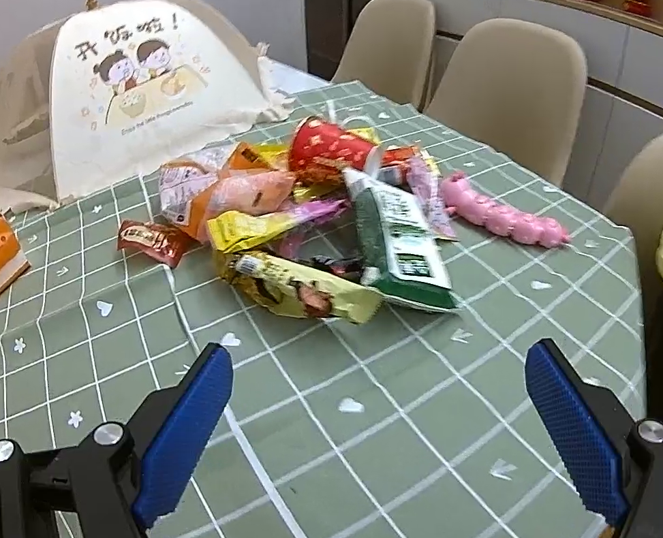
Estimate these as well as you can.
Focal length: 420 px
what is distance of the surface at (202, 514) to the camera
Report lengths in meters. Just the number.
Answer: 0.213
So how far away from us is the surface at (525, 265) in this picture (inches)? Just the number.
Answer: 14.1
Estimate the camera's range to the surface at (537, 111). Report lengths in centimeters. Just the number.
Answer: 87.3
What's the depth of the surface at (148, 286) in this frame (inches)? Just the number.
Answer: 14.1
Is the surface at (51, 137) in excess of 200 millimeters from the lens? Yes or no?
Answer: yes
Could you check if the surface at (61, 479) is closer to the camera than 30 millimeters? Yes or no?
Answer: no
